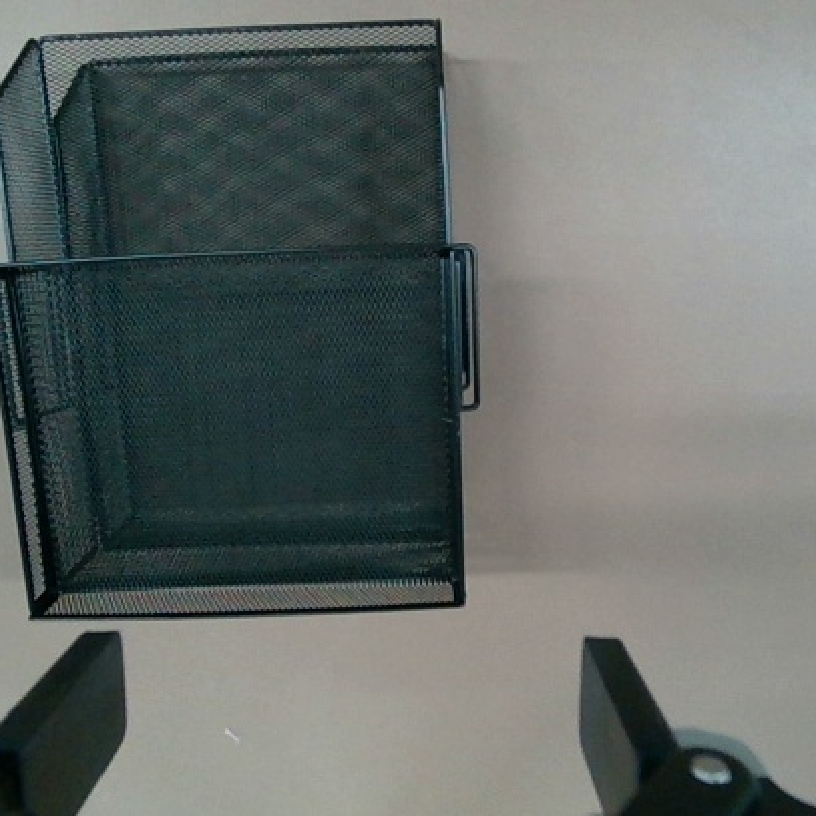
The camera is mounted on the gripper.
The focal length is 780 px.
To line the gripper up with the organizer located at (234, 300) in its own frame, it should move 11.1 centimetres left and 6.6 centimetres up.
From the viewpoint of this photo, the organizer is 55.1 centimetres away.
